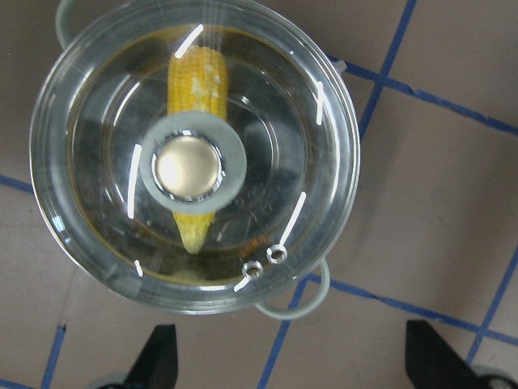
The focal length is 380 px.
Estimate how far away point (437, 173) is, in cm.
42.5
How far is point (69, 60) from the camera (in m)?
0.259
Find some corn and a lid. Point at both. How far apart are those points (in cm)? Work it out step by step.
Corn: pixel (197, 76), depth: about 29.9 cm
Lid: pixel (195, 149), depth: about 21.7 cm
Gap across the image: about 6.9 cm
Depth gap = 29.9 - 21.7 = 8.2 cm
Straight-line distance = sqrt(gap across the image^2 + depth gap^2) = sqrt(6.9^2 + 8.2^2) = 10.7 cm
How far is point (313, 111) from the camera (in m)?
0.313
